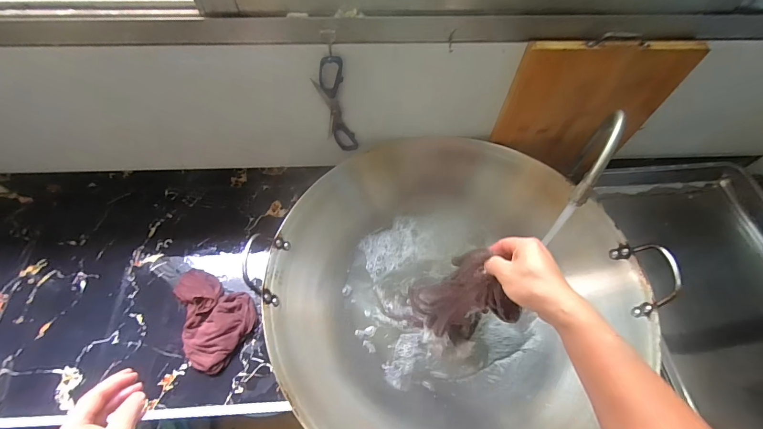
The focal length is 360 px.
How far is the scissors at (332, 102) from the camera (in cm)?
60.2
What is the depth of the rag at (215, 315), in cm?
65.6
